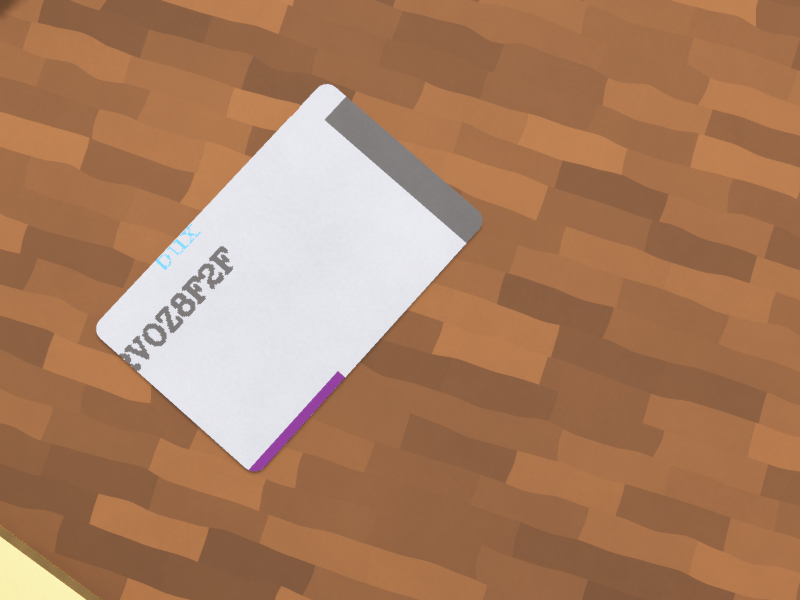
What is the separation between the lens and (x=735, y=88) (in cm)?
51.2

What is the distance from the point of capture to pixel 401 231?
1.637 ft

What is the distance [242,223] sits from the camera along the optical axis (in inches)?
19.57

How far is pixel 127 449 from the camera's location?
0.486 metres

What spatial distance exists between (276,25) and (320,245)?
5.8cm

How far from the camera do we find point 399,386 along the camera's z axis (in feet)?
1.615

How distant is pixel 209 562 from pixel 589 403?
10.0 cm

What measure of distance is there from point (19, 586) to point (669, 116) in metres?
0.197

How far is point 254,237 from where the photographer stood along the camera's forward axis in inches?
19.55

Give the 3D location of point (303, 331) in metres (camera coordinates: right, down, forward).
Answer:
(-0.024, 0.008, 0.493)

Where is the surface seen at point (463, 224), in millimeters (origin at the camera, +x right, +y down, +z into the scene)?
(16, -19, 500)

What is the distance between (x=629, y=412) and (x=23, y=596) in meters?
0.152

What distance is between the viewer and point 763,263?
19.81 inches

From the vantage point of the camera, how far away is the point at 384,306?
495 millimetres

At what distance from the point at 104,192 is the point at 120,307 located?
0.097 ft

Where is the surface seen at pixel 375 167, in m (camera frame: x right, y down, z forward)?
(-0.006, -0.033, 0.502)

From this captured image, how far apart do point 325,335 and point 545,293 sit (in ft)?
0.182

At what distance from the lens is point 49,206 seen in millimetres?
496
